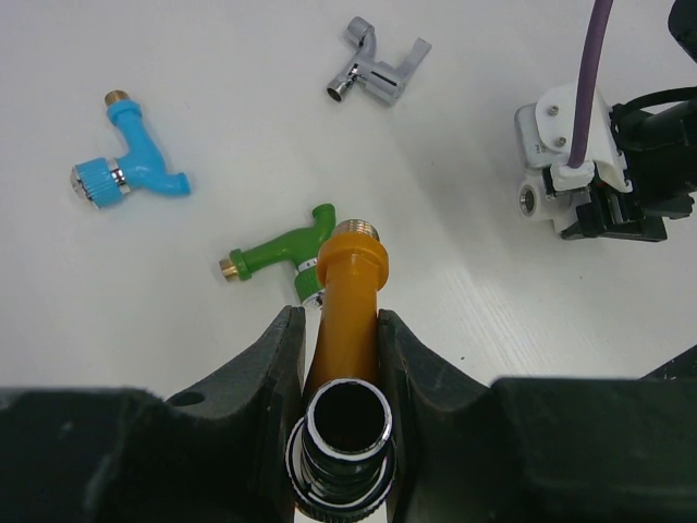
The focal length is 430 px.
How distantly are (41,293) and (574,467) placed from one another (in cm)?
41.2

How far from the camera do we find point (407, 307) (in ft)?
1.201

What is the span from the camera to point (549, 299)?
1.238ft

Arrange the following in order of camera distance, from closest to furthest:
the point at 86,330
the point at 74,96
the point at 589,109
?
1. the point at 589,109
2. the point at 86,330
3. the point at 74,96

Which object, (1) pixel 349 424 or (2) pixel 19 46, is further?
(2) pixel 19 46

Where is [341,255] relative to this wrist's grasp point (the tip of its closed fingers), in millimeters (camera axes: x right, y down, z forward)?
(0, -21, 2)

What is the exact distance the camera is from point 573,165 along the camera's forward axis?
0.233 metres

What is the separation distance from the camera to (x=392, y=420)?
0.096 meters

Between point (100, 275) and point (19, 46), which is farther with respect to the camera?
point (19, 46)

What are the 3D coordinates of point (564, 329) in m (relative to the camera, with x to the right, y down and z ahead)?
(0.189, 0.058, 0.373)

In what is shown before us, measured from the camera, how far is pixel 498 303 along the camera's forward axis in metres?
0.373

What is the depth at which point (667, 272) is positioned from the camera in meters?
0.391

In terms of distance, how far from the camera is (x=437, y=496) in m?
0.064

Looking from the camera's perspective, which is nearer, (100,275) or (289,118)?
(100,275)

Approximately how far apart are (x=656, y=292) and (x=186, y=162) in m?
0.439

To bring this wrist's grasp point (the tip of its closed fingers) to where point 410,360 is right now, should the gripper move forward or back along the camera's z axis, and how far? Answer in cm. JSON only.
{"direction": "back", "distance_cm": 5.4}

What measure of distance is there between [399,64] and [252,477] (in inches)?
16.43

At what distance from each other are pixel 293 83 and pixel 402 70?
0.101 m

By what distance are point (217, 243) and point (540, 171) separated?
25.5cm

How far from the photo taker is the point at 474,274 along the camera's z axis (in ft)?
1.235

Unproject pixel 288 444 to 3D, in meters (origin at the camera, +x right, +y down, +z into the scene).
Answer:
(-0.014, 0.041, 0.096)

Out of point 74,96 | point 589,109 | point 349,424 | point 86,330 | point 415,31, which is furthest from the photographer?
point 415,31

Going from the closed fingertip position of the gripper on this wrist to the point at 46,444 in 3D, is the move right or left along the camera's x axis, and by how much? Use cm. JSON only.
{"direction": "left", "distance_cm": 1.9}

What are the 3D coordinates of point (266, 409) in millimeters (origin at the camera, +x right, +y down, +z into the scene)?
(-14, 25, 74)

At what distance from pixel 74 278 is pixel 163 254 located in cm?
7.4

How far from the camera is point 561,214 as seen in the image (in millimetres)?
368

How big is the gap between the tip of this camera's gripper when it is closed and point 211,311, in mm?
232
